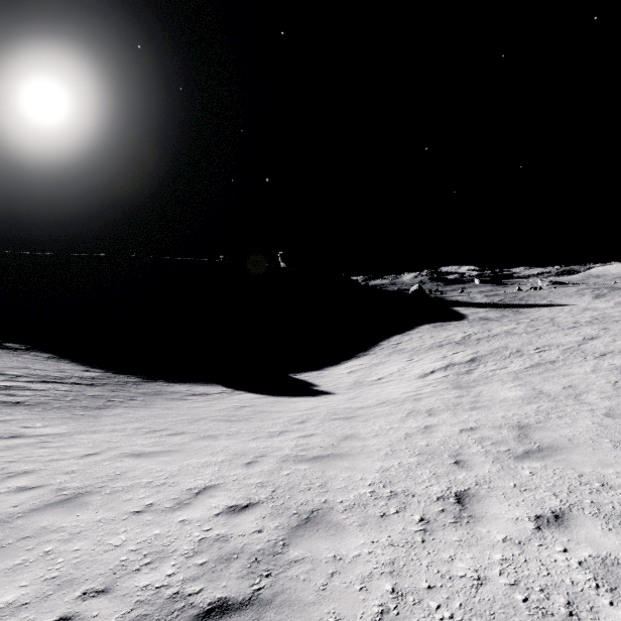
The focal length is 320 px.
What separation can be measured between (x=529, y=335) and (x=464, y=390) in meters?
16.8

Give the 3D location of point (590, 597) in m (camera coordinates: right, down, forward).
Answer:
(2.38, 2.44, 2.74)

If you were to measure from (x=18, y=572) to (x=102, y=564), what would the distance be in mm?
888

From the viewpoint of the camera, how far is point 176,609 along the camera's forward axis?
3.00 metres

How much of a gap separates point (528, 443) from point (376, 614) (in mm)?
5341

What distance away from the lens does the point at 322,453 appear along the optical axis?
729 centimetres

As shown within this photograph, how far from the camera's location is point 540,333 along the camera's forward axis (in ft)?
83.5

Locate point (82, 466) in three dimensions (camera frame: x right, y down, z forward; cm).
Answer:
(-488, 335, 699)

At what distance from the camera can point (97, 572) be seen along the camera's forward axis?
356 centimetres

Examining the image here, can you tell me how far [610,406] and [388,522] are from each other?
7966 mm

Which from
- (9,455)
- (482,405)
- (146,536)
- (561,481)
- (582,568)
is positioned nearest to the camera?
(582,568)

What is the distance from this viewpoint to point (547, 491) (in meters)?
4.56

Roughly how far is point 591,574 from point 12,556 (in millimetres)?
6277

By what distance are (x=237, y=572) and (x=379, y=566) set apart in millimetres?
1511

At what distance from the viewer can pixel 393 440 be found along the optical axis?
7.83 m

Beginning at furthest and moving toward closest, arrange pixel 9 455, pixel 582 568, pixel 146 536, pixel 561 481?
pixel 9 455, pixel 561 481, pixel 146 536, pixel 582 568

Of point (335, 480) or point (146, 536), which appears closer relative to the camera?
point (146, 536)

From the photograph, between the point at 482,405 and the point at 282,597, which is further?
the point at 482,405

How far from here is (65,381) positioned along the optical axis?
19497 mm

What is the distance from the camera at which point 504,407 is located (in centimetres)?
961

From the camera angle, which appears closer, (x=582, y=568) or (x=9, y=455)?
(x=582, y=568)

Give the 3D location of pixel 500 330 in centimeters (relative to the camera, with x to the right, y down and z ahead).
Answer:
(1847, 197, 3112)

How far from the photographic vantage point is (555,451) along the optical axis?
5957mm
